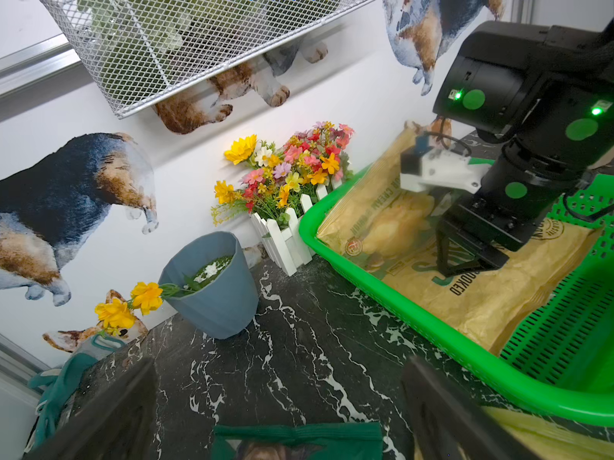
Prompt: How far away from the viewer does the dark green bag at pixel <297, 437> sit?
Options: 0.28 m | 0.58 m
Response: 0.28 m

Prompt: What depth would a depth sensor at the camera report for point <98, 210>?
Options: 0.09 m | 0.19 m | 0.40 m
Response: 0.40 m

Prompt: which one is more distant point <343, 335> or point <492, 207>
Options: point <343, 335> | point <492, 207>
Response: point <343, 335>

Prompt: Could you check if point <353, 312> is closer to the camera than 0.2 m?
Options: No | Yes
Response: No

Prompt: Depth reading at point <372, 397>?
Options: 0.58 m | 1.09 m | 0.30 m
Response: 0.30 m

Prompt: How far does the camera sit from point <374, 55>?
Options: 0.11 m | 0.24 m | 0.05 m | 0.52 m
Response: 0.52 m

